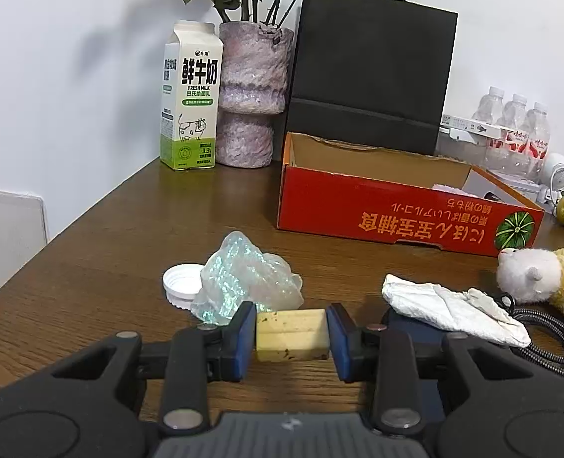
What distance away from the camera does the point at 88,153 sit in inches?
27.99

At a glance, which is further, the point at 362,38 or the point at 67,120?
the point at 67,120

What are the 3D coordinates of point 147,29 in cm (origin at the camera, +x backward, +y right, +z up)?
(-61.1, -26.4, 38.5)

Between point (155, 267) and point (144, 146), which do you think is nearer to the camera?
point (155, 267)

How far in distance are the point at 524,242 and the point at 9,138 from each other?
1030 millimetres

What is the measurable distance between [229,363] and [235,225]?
0.987 ft

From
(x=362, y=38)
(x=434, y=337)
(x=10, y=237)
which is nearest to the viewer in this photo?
(x=434, y=337)

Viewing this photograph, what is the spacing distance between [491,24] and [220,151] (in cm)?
59.5

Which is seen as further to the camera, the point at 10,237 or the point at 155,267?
the point at 10,237

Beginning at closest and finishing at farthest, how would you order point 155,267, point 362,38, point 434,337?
1. point 434,337
2. point 155,267
3. point 362,38

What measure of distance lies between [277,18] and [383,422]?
69.9 cm

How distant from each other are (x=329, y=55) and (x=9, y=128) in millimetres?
743

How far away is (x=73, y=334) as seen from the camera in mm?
206

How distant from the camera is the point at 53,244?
0.984 ft

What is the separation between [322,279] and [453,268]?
0.497 feet

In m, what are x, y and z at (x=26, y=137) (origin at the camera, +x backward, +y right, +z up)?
(-0.695, -0.598, 0.207)

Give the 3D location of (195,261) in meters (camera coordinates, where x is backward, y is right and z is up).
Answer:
(-0.313, -0.075, -0.028)

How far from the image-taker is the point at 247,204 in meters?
0.452

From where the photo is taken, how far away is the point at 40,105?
667 mm

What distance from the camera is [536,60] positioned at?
59.5 cm

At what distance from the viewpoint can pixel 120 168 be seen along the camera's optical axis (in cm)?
72.3

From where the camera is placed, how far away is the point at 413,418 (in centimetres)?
5.9

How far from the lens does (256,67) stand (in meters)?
0.526
